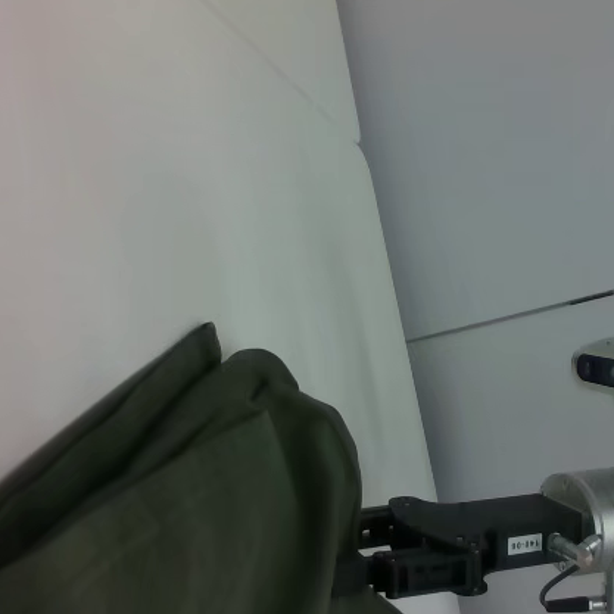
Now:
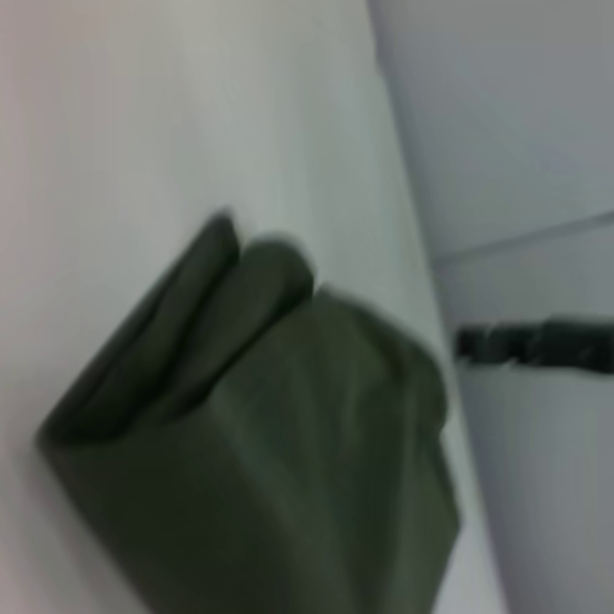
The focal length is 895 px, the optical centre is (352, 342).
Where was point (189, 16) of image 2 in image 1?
[170, 141]
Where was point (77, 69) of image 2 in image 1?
[66, 201]
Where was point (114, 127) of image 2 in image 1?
[98, 250]
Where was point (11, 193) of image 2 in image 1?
[3, 320]
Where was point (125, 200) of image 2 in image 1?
[107, 317]
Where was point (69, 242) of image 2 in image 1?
[55, 360]
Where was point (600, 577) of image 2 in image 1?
out of view
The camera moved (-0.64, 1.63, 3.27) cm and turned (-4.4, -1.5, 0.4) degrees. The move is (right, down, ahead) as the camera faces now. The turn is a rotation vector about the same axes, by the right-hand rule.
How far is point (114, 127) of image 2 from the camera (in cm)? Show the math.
In image 1: (98, 250)
Lens distortion: small
Corrected for the turn = (98, 250) rotated by (4.4, 1.5, -0.4) degrees = (120, 182)
Shift in y = 182 − 127 = 55 px
Pixels from centre = 182 − 342 = -160 px
Depth = (focal length × move down − pixels from centre × move ahead) / shift = (895 × 1.63 − (-160) × 3.27) / 55 = (1458.85 − (-523.2)) / 55 = 1982.05 / 55 = 36.0 cm
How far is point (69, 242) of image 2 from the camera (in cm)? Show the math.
In image 1: (55, 360)
Lens distortion: small
Corrected for the turn = (55, 360) rotated by (4.4, 1.5, -0.4) degrees = (80, 293)
Shift in y = 293 − 242 = 51 px
Pixels from centre = 293 − 342 = -49 px
Depth = (focal length × move down − pixels from centre × move ahead) / shift = (895 × 1.63 − (-49) × 3.27) / 51 = (1458.85 − (-160.23)) / 51 = 1619.08 / 51 = 31.7 cm
